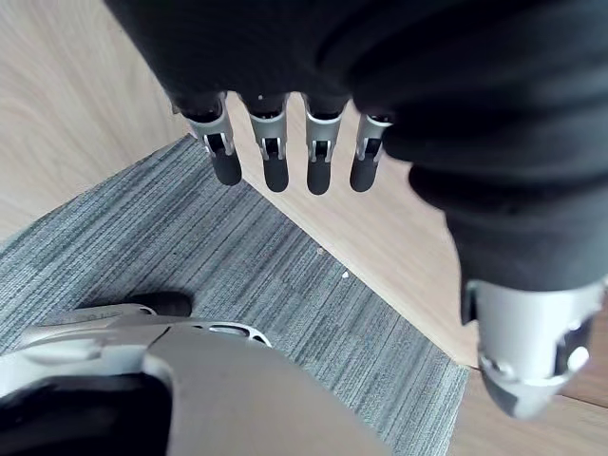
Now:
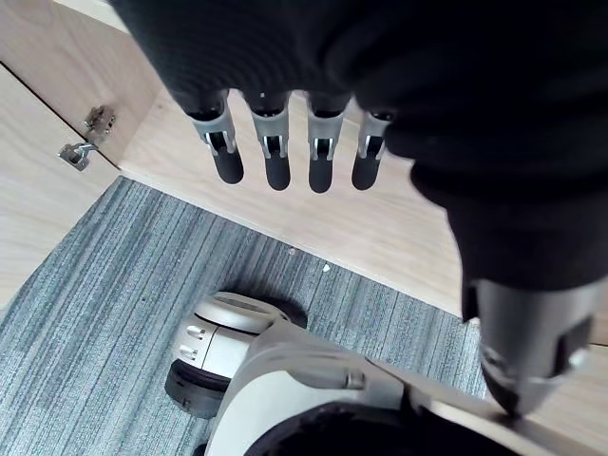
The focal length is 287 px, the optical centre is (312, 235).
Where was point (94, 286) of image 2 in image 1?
[130, 226]
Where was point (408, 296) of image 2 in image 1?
[406, 321]
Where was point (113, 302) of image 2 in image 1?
[145, 247]
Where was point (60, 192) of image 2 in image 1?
[148, 127]
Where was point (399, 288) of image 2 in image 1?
[402, 311]
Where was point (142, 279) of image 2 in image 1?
[178, 234]
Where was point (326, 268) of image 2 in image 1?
[345, 275]
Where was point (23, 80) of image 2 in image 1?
hidden
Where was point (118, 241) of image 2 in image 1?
[166, 191]
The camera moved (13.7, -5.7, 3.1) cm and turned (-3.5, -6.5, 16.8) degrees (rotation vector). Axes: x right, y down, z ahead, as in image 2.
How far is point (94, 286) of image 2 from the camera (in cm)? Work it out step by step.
In image 1: (130, 226)
Lens distortion: small
Corrected for the turn = (130, 226) rotated by (3.5, 6.5, -16.8) degrees = (175, 255)
Shift in x = 175 - 94 = 81 px
Pixels from centre = 175 - 312 = -137 px
Depth = (focal length * move right - pixels from centre * move ahead) / shift = (287 * 13.7 - (-137) * 3.1) / 81 = (3931.9 - (-424.7)) / 81 = 4356.6 / 81 = 53.8 cm
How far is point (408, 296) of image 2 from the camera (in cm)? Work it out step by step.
In image 1: (406, 321)
Lens distortion: small
Corrected for the turn = (406, 321) rotated by (3.5, 6.5, -16.8) degrees = (461, 270)
Shift in x = 461 - 408 = 53 px
Pixels from centre = 461 - 312 = 149 px
Depth = (focal length * move right - pixels from centre * move ahead) / shift = (287 * 13.7 - 149 * 3.1) / 53 = (3931.9 - 461.9) / 53 = 3470 / 53 = 65.5 cm
